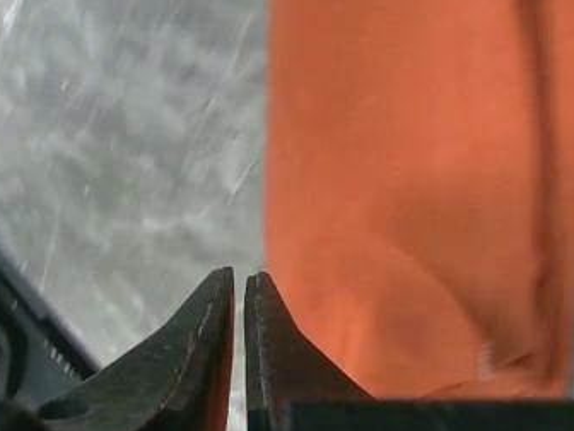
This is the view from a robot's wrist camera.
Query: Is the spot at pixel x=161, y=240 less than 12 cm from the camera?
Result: No.
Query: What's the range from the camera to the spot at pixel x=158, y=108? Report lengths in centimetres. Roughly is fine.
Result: About 24 cm.
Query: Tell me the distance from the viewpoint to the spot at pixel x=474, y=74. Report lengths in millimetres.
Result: About 146 mm.
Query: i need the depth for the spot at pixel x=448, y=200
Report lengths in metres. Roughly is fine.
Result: About 0.16 m.
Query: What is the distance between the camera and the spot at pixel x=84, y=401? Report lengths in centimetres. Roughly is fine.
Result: About 8 cm.
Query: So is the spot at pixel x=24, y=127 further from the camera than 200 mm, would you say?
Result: Yes.
